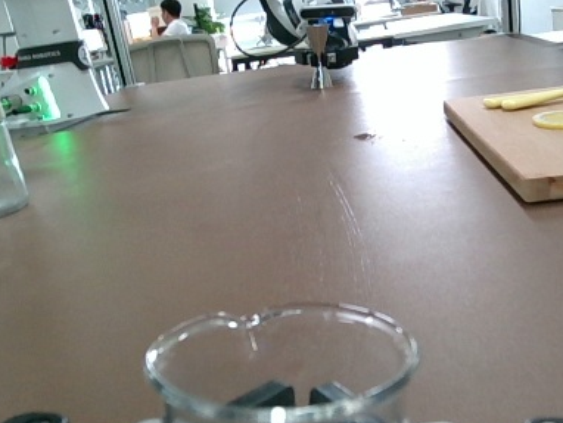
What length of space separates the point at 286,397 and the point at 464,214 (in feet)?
0.843

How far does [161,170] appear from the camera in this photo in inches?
24.81

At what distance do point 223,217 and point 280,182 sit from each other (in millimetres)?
85

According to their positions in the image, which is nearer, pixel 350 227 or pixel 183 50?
pixel 350 227

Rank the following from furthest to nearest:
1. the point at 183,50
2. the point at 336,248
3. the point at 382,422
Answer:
the point at 183,50
the point at 336,248
the point at 382,422

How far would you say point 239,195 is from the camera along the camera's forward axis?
48.9cm

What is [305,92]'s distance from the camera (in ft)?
3.420

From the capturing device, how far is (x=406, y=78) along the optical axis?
1011mm

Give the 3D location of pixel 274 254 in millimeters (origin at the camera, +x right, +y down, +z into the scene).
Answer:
(-3, 26, 357)

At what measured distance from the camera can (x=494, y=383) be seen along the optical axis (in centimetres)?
20.4

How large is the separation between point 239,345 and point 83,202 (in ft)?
1.460

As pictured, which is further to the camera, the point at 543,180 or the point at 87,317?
the point at 543,180

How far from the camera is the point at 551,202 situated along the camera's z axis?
0.354 meters

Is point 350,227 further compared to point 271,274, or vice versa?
point 350,227

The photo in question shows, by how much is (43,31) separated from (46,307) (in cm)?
87.1

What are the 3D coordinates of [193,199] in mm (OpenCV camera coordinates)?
(-73, -11, 498)

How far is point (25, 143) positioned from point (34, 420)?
0.940m

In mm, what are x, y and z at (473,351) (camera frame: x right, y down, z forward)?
(77, 56, 224)

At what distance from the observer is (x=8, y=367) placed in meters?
0.285

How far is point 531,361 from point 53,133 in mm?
981

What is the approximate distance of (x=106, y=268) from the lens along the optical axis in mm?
383

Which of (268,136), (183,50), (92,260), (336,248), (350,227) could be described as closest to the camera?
(336,248)

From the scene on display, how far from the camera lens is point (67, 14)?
1.073m
